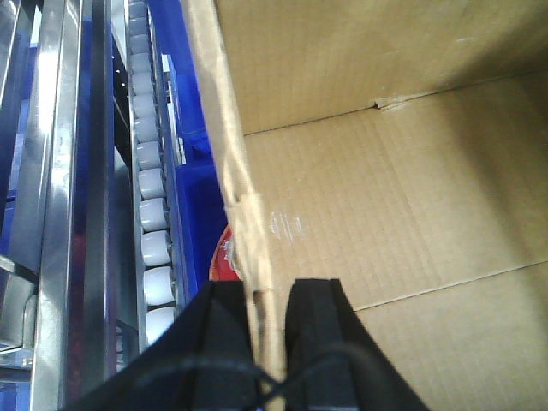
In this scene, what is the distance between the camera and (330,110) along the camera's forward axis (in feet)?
1.09

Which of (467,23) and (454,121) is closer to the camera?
(467,23)

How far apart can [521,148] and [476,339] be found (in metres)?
0.16

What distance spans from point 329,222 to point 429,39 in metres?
0.14

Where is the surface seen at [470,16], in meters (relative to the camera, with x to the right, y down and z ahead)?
(0.132, -0.111, 0.275)

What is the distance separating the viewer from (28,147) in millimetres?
432

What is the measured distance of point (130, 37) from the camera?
54.4cm

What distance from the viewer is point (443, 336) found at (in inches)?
11.24

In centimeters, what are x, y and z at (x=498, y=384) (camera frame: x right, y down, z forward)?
(15.0, 12.7, 27.4)

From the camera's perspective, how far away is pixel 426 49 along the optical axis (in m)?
0.29

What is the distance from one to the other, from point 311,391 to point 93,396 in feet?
0.12

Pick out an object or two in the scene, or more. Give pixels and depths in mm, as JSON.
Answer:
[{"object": "open carton", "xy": [385, 189], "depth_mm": 320}]

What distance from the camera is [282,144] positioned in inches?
13.13

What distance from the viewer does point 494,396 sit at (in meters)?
0.27

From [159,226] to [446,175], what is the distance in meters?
0.27

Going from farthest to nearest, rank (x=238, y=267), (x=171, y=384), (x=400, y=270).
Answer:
(x=400, y=270)
(x=238, y=267)
(x=171, y=384)

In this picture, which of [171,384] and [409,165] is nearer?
[171,384]

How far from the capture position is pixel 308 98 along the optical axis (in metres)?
0.31
